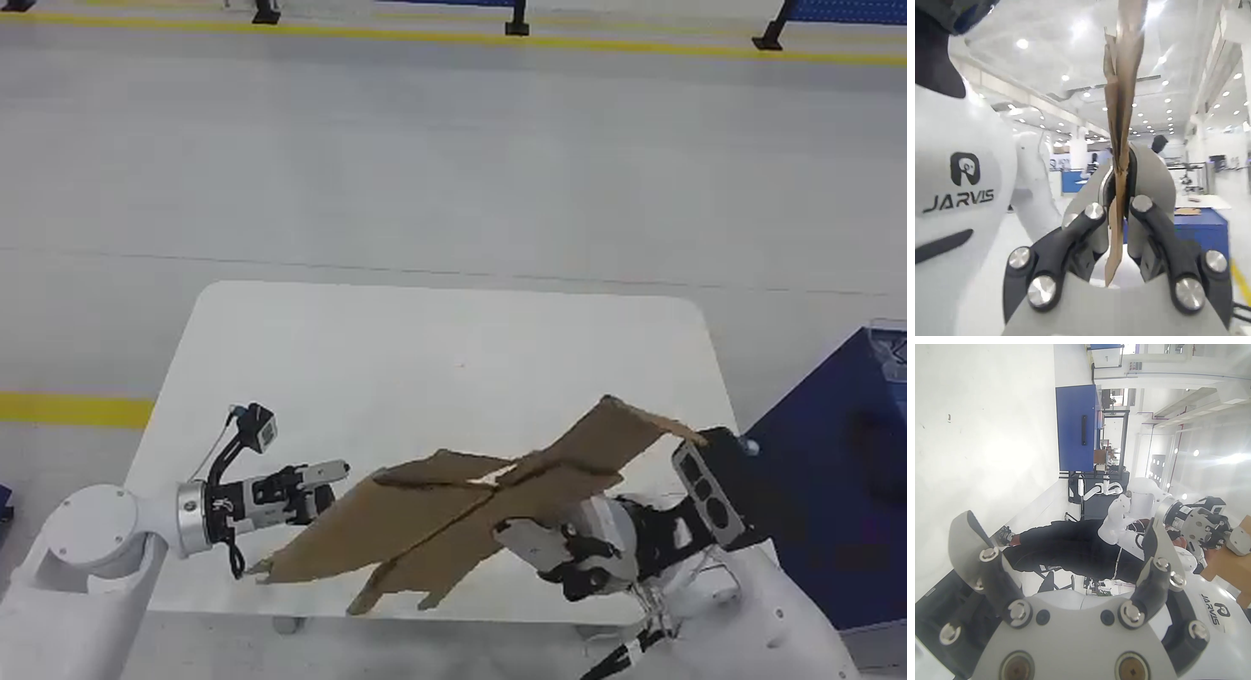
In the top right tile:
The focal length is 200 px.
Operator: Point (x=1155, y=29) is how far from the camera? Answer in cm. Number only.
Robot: 372.9
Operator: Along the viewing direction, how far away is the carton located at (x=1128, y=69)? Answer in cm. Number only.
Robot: 7.8
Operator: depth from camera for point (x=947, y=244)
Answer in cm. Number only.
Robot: 20.5
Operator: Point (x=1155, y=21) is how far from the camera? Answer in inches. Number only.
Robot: 139.9
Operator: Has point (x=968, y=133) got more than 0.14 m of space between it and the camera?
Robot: yes
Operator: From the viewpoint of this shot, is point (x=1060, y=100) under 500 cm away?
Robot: no
